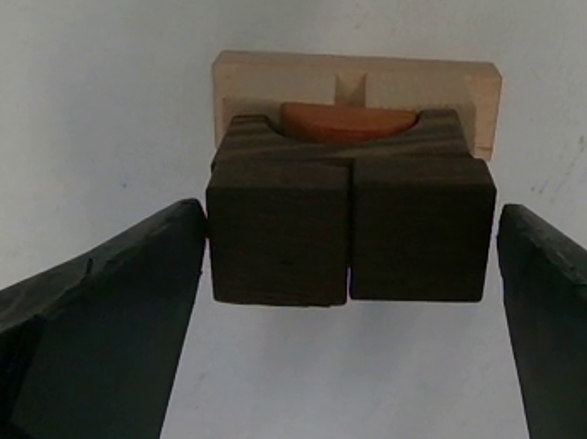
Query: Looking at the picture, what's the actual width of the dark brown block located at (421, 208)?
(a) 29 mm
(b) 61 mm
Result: a
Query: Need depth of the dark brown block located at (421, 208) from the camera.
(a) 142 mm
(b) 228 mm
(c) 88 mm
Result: a
